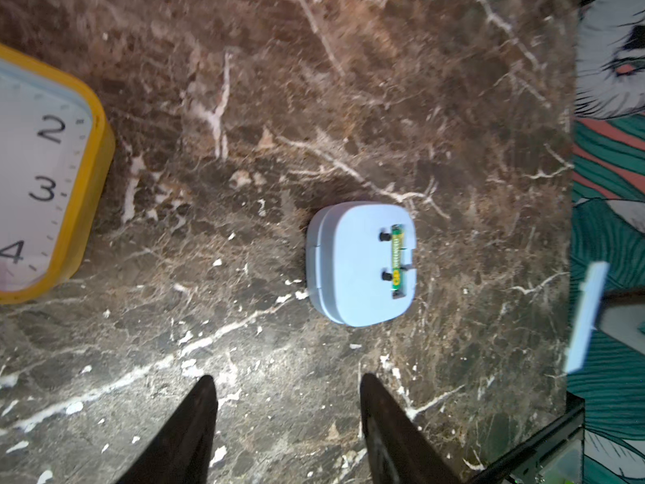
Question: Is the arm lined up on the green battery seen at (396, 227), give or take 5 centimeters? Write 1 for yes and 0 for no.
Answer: 0

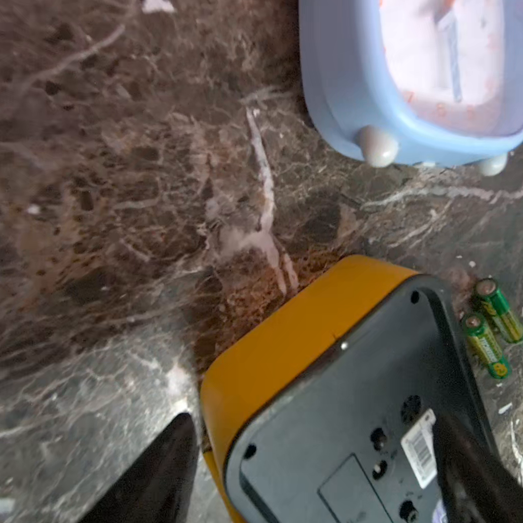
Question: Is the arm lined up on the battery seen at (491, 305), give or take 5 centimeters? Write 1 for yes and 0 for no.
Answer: 0

